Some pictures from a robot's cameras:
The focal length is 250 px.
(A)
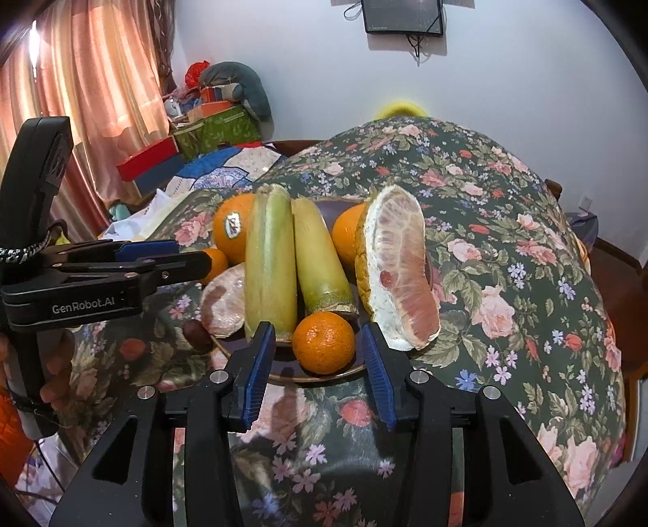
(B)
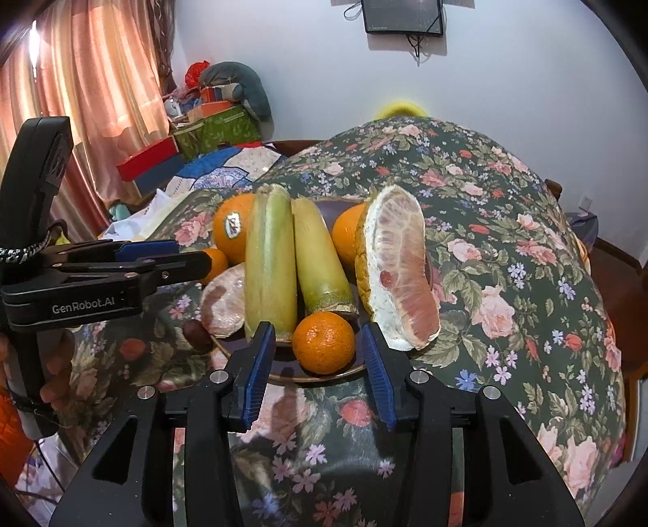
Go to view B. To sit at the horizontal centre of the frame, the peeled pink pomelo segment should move right.
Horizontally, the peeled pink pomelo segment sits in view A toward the left.
